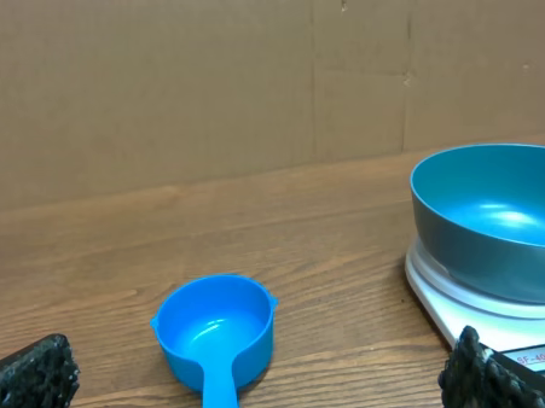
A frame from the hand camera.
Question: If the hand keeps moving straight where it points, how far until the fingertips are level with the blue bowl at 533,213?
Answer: 25.4 cm

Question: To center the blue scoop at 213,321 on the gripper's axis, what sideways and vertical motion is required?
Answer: Left 4.5 cm, down 15.2 cm

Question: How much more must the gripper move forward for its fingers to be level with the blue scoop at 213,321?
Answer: 18.8 cm

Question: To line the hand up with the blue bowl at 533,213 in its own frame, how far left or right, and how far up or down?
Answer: Right 24.4 cm, down 8.1 cm

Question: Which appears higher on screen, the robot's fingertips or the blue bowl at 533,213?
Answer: The blue bowl at 533,213

